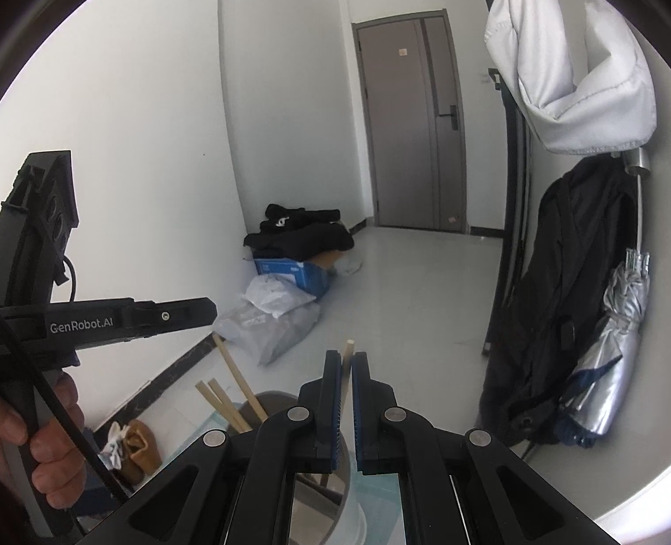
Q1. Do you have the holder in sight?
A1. yes

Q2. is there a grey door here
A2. yes

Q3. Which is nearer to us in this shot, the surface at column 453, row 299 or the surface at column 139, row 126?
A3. the surface at column 139, row 126

